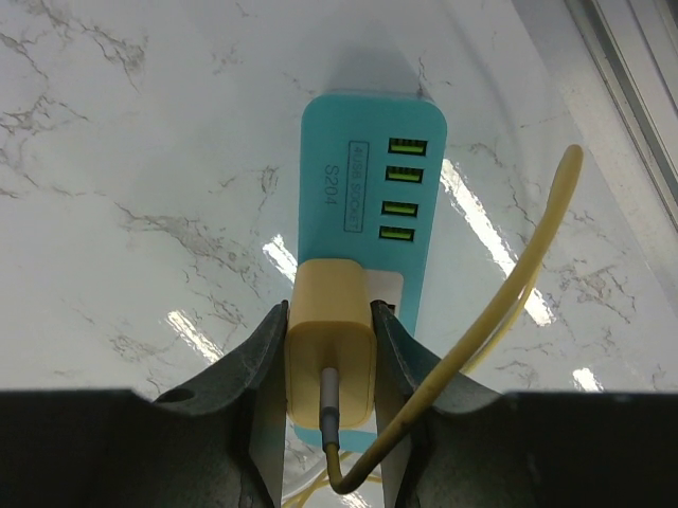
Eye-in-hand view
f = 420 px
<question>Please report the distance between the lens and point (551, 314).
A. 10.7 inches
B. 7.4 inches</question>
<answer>B</answer>
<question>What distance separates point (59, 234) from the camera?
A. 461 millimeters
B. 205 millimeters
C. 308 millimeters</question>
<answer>B</answer>
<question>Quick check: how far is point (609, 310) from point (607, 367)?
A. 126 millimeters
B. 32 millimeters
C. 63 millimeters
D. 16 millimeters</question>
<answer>B</answer>
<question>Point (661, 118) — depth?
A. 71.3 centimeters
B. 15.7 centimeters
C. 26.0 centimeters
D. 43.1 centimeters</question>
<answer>B</answer>
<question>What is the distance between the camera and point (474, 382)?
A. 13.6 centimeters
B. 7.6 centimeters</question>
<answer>B</answer>
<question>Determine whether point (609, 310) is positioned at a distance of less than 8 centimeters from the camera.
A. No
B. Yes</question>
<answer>A</answer>
